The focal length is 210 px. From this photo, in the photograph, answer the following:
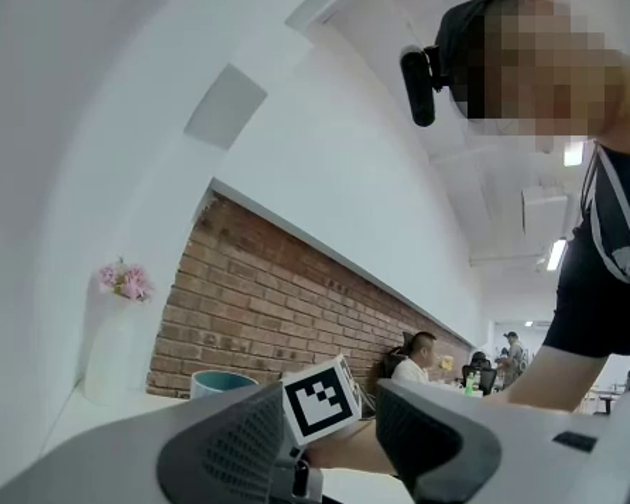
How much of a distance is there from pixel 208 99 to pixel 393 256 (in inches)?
47.51

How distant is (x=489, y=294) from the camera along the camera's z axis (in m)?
3.689

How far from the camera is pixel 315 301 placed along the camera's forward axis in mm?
1009

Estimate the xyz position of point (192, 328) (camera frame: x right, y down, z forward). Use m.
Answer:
(-0.422, 0.249, 0.648)

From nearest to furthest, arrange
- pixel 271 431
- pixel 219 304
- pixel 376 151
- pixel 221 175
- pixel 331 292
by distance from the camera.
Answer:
1. pixel 271 431
2. pixel 221 175
3. pixel 219 304
4. pixel 331 292
5. pixel 376 151

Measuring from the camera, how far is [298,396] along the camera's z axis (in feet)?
0.527

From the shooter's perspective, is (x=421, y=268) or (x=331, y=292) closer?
(x=331, y=292)

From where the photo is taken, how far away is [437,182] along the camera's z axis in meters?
2.151

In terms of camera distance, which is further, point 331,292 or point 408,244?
point 408,244

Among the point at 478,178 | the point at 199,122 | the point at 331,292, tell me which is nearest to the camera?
the point at 199,122

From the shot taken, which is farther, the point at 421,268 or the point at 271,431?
the point at 421,268

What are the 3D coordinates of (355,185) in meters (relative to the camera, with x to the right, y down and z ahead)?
(0.208, -0.355, 1.109)

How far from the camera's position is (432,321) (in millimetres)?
2030

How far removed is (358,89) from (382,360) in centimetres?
186.5

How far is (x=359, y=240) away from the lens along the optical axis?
108.1cm

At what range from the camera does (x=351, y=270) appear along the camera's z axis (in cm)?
120.5

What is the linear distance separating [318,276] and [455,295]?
2.210m

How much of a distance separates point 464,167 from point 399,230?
1.448 m

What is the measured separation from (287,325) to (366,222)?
677mm

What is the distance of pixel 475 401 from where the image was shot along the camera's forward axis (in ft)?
0.164

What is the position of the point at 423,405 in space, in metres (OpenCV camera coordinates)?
(0.038, 0.053, 0.057)

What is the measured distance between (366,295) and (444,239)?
1.439 metres

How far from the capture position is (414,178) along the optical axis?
5.538 ft
